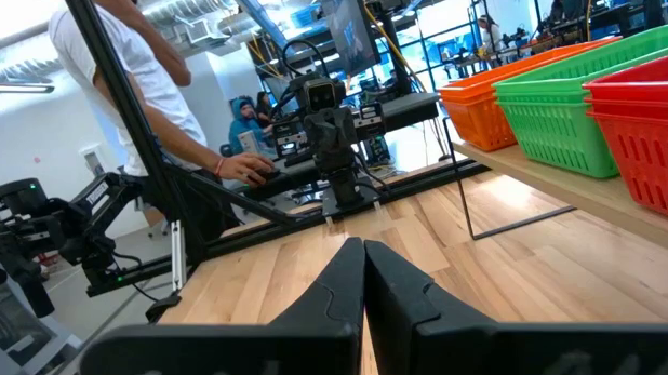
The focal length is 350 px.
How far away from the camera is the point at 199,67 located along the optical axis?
193.78 inches

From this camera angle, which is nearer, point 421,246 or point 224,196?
point 421,246

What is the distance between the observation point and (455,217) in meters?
0.589

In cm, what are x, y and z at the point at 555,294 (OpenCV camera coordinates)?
(22.5, 10.9, 35.4)

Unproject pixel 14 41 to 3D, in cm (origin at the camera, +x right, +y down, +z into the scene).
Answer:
(-340.7, -155.7, 371.6)

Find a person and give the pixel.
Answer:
[160, 71]

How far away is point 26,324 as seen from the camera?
1323mm

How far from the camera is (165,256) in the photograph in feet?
2.789

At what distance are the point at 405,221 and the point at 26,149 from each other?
5911mm

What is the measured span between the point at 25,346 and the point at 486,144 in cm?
169.8

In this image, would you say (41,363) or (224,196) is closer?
(224,196)

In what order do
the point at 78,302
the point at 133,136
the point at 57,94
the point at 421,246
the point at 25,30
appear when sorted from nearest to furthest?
the point at 421,246 < the point at 133,136 < the point at 78,302 < the point at 25,30 < the point at 57,94

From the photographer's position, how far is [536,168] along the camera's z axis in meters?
0.288

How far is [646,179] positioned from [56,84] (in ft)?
19.413

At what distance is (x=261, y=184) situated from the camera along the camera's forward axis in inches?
31.65

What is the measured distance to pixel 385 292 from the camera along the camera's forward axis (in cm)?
7.7

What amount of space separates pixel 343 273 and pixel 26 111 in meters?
6.092

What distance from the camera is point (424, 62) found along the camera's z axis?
13.548 ft
